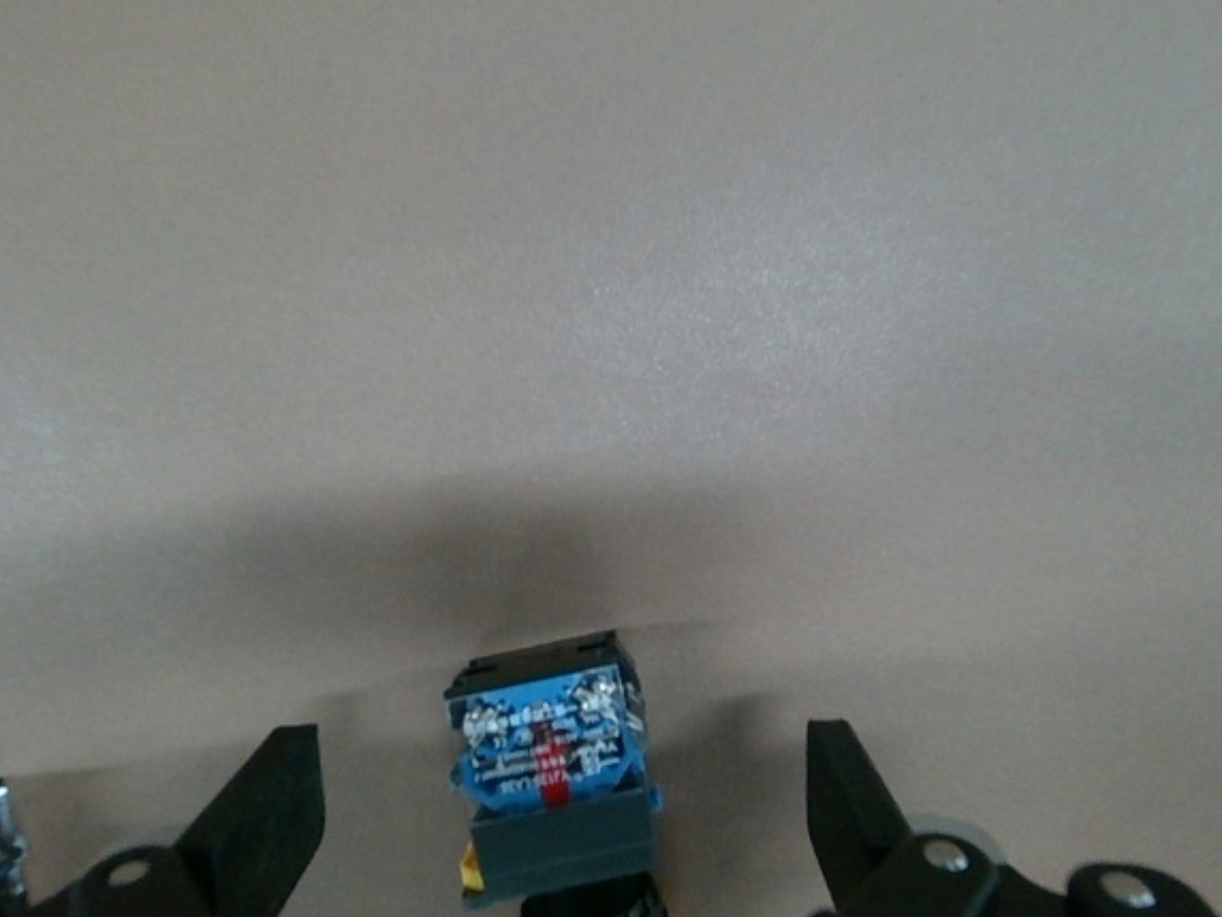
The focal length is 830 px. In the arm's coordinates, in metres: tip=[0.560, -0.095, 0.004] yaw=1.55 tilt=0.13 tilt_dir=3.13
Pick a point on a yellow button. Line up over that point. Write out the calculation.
Yellow button: pixel (473, 868)
Where the gripper would land: (563, 738)
Error right in the image ≈ -0.018 m
Error up in the image ≈ -0.023 m
Image right, in the arm's axes = (cos(yaw), sin(yaw)) = (cos(1.55), sin(1.55)) = (0.021, 1.000)
Image up, in the arm's axes = (-sin(yaw), cos(yaw)) = (-1.000, 0.021)
Move = error right × image right + error up × image up = -0.018 × (0.021, 1.000) + (-0.023) × (-1.000, 0.021) = (0.023, -0.018) m
Target = tip + move = (0.560, -0.095) + (0.023, -0.018) = (0.583, -0.113) m
Distance to move = √(0.023² + (-0.018)²) = 0.029 m
Lined up already (within 0.02 m)? 0.029 ≥ 0.02, so no
